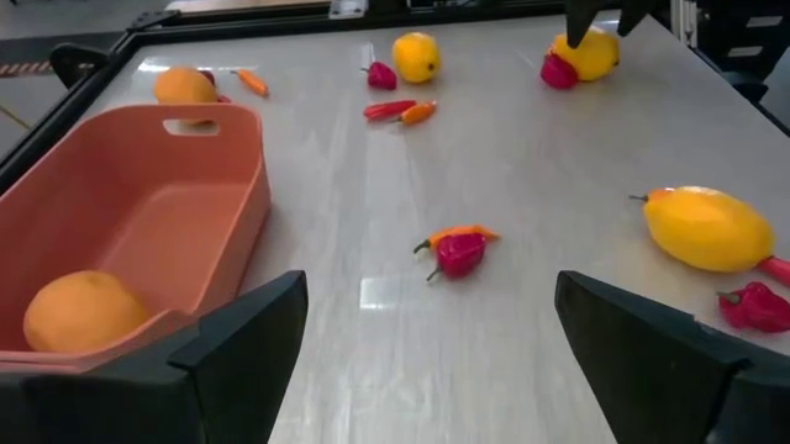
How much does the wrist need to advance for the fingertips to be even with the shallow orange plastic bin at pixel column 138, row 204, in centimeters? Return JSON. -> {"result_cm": 23.0}
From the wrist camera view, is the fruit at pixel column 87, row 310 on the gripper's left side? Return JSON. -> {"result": true}
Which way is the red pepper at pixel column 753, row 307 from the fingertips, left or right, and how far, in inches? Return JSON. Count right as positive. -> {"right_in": 7.6}
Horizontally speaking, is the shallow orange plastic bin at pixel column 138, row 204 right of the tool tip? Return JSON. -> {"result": false}
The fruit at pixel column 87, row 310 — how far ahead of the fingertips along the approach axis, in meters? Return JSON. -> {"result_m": 0.093}
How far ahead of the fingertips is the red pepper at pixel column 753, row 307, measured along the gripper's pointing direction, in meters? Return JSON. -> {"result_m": 0.102}
